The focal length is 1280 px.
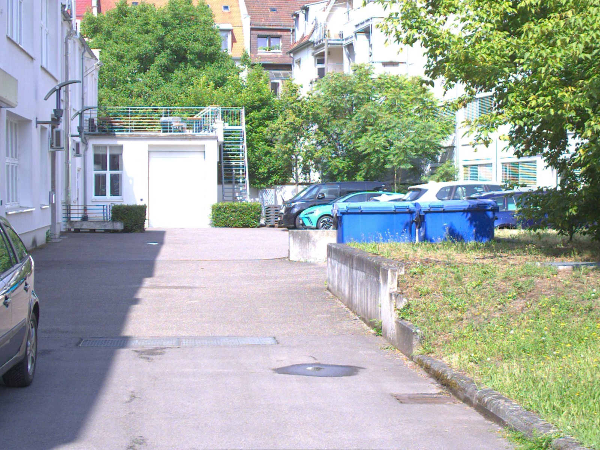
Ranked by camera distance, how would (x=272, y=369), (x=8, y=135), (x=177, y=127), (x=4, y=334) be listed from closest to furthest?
(x=4, y=334)
(x=272, y=369)
(x=8, y=135)
(x=177, y=127)

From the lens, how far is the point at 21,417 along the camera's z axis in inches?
359

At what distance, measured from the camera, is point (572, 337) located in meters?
11.9

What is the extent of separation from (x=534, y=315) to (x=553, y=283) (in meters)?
1.06

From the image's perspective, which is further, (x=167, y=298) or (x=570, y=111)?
(x=167, y=298)

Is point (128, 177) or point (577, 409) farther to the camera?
point (128, 177)

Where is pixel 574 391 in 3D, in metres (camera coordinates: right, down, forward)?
(1.99, 1.20, 9.35)

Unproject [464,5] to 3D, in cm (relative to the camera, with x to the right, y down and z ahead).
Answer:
(184, -244, 1438)

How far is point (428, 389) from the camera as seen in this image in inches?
438

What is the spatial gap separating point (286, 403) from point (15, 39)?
17281 mm

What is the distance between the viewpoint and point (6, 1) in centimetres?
2533

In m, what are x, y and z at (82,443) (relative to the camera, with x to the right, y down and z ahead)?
(-1.40, 1.40, 8.25)

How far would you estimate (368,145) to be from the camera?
62273 mm

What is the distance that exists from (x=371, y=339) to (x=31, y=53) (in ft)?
53.1

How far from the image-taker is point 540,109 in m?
14.1

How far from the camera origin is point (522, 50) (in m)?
15.0

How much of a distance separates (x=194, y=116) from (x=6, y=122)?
43069 millimetres

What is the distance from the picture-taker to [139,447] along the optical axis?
8142mm

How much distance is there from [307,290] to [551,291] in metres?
7.22

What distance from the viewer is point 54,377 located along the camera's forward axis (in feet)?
36.7

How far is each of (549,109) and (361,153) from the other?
4882 centimetres

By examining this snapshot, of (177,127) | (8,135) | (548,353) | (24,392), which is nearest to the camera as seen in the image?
(24,392)

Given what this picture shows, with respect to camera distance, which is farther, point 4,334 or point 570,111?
point 570,111
